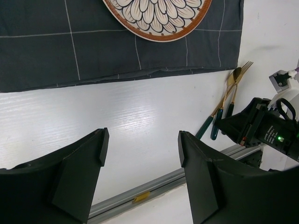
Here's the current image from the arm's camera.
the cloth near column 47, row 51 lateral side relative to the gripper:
Left
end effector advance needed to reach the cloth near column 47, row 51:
13.1 cm
